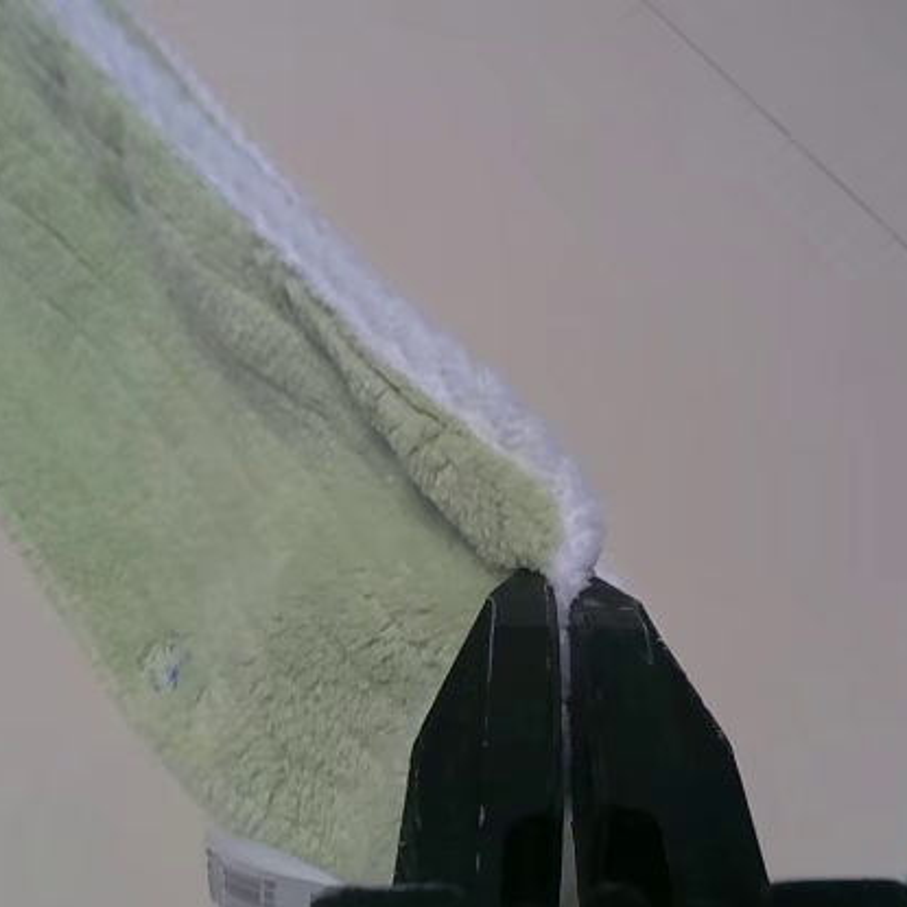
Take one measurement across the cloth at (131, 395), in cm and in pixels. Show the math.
Actual span ≈ 9.7 cm
Edge pixels: (0, 513), (322, 225)
Span in the image = √((322 - 0)² + (513 - 225)²) = 432 px
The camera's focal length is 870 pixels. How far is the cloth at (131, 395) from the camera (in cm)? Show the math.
Depth = focal length · actual span / span in the image = 870 · 9.7 / 432 = 19.5 cm
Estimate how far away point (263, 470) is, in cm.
18.1
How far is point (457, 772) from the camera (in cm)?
8.6
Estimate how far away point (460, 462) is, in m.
0.145
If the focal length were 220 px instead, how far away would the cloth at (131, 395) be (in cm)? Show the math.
Depth = focal length · actual span / span in the image = 220 · 9.7 / 432 = 4.9 cm
